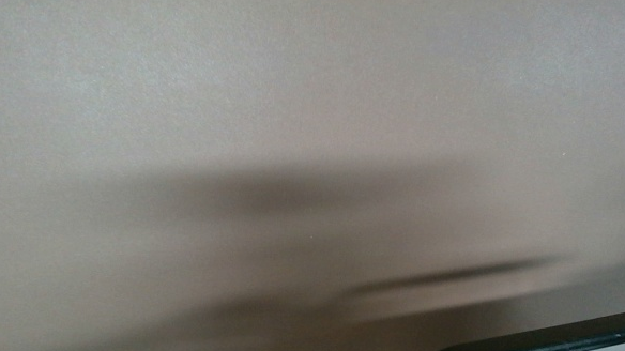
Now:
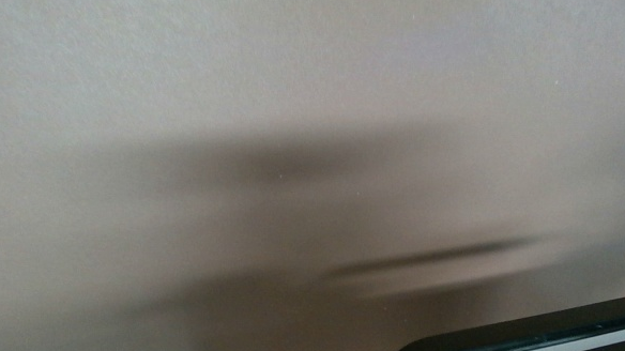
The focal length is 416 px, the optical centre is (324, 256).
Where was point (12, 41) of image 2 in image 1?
[83, 120]
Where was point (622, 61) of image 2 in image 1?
[621, 138]
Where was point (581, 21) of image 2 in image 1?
[584, 104]
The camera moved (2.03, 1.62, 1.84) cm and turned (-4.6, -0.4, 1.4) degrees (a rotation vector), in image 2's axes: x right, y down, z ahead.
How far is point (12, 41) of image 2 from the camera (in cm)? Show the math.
In image 1: (83, 120)
Lens distortion: small
Corrected for the turn = (83, 120) rotated by (4.6, 0.4, -1.4) degrees = (76, 89)
Shift in x = 76 − 12 = 64 px
Pixels from centre = 76 − 324 = -248 px
Depth = (focal length × move right − pixels from centre × move ahead) / shift = (416 × 2.03 − (-248) × 1.84) / 64 = (844.48 − (-456.32)) / 64 = 1300.8 / 64 = 20.3 cm
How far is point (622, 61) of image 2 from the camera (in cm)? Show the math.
In image 1: (621, 138)
Lens distortion: small
Corrected for the turn = (621, 138) rotated by (4.6, 0.4, -1.4) degrees = (630, 93)
Shift in y = 93 − 61 = 32 px
Pixels from centre = 93 − 256 = -163 px
Depth = (focal length × move down − pixels from centre × move ahead) / shift = (416 × 1.62 − (-163) × 1.84) / 32 = (673.92 − (-299.92)) / 32 = 973.84 / 32 = 30.4 cm
